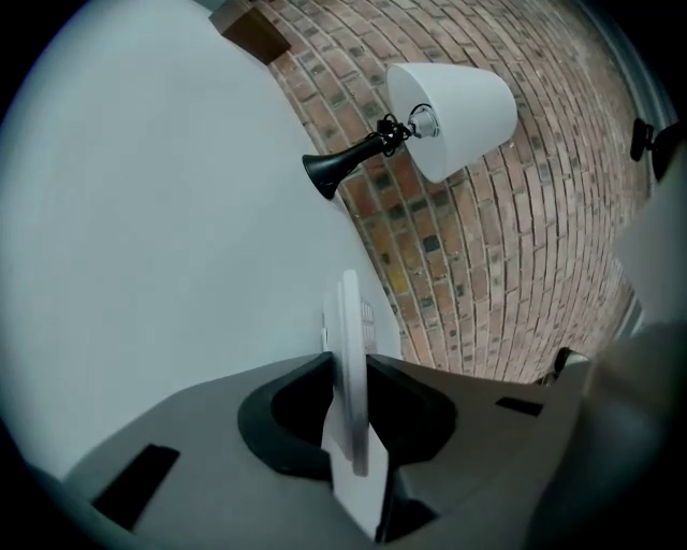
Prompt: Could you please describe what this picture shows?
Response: A fisheye view from a gripper shows a lamp with a pale shade and a dark base, a patterned brick surface, a large plain pale surface, and a thin white object by the gripper.

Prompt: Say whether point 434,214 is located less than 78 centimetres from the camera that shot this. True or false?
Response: true

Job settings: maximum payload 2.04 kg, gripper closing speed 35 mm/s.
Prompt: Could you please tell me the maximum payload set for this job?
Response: The maximum payload is 2.04 kg.

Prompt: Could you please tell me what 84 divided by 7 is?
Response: 84 divided by 7 is 12.

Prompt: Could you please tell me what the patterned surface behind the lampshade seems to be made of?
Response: It seems to be made of brick.

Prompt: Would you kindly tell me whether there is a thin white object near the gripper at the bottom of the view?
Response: Yes, there is a thin white object there.

